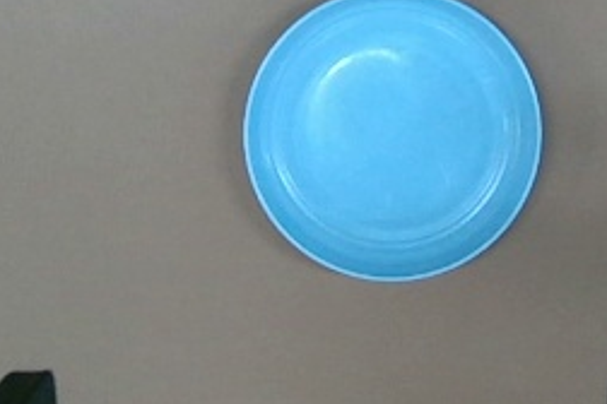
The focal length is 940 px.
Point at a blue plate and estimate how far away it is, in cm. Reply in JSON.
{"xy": [391, 121], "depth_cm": 64.8}
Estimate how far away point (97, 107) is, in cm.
64.4
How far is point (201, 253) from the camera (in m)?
0.655
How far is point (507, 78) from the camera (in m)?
0.638
